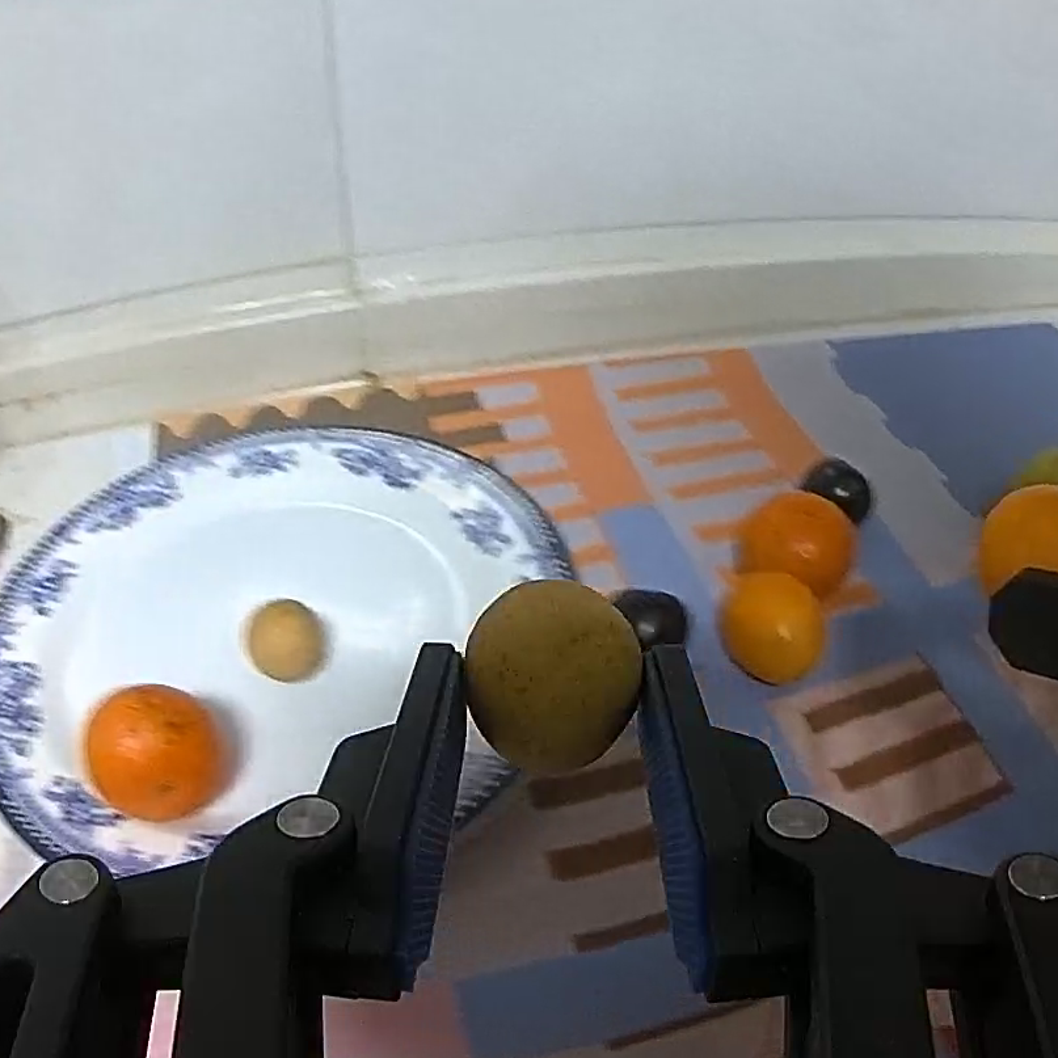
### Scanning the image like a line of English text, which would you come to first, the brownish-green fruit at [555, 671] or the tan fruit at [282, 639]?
the tan fruit

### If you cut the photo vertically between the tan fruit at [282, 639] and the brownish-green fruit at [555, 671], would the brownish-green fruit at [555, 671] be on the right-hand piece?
yes

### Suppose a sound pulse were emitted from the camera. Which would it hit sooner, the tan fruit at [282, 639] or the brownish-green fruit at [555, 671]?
the brownish-green fruit

